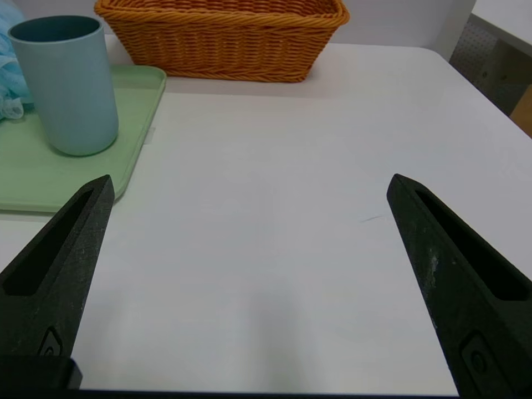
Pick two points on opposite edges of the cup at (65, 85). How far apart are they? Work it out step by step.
Actual size ≈ 6.4 cm
Edges: (30, 92), (112, 78)
Apparent size = √((112 − 30)² + (92 − 78)²) = 83 px
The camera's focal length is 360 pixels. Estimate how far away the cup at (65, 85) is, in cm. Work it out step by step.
Distance = focal length × actual size ÷ apparent size = 360 × 6.4 ÷ 83 = 27.8 cm
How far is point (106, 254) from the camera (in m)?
0.248
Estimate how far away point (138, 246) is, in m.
0.253
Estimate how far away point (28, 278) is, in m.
0.081
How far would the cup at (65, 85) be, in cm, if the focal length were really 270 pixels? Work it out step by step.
Distance = focal length × actual size ÷ apparent size = 270 × 6.4 ÷ 83 = 20.8 cm
